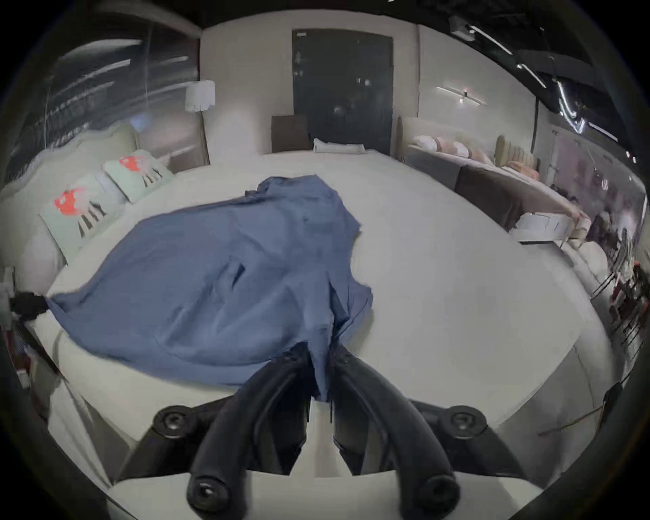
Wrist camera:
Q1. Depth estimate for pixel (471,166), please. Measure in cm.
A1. Looks like 126.2 cm.

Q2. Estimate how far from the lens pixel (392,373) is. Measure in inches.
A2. It's 5.9 in away.

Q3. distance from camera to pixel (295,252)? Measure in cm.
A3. Approximately 27.0 cm.

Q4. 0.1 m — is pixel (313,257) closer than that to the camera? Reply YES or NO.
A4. NO

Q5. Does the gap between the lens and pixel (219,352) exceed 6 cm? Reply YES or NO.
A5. YES

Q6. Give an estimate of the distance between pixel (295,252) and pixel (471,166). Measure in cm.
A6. Best guess: 187.4 cm.

